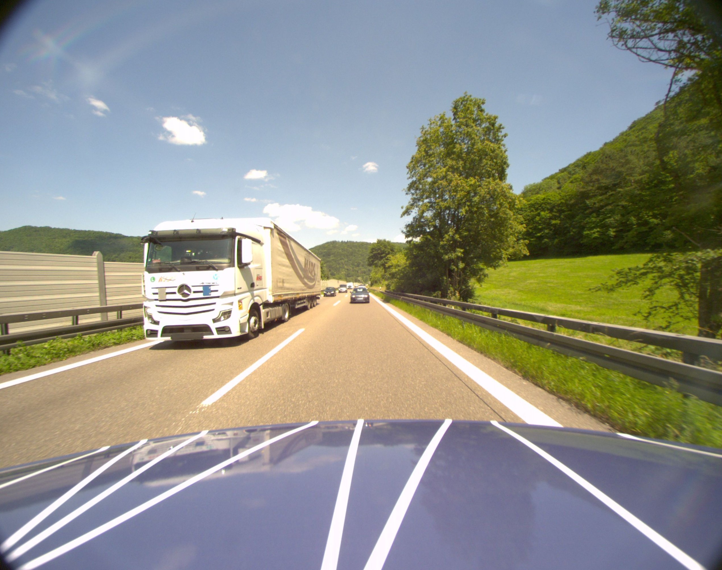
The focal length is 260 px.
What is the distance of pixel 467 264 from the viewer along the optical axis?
65.0 feet

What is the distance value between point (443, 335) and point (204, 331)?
679cm

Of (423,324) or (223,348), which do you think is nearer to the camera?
(223,348)

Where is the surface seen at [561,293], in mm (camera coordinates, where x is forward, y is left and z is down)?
(37931, -29368, 1259)

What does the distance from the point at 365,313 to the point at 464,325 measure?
8.18m

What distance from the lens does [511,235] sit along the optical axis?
17615mm

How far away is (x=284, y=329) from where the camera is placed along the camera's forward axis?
10.3 m

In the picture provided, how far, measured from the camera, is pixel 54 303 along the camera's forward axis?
9094 millimetres

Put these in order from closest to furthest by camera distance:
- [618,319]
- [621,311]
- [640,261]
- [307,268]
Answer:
[307,268] < [618,319] < [621,311] < [640,261]

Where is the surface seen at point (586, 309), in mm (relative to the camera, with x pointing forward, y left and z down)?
(26334, -22873, 2541)

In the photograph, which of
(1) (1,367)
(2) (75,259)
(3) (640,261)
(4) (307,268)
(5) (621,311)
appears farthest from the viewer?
(3) (640,261)

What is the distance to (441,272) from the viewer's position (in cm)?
1836

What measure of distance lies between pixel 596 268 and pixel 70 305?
73.0 m

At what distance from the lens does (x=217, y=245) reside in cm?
827

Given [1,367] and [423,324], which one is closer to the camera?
[1,367]

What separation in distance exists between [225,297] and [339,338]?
11.5ft

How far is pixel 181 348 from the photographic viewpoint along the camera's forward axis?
7.23 metres

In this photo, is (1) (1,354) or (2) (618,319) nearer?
(1) (1,354)

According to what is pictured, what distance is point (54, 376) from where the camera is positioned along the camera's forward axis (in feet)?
17.4

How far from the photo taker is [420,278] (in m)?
20.9

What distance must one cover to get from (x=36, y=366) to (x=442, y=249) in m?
17.5

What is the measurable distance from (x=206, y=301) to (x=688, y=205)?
12.0 metres

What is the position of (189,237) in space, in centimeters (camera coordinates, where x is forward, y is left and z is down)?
(689, 454, -124)
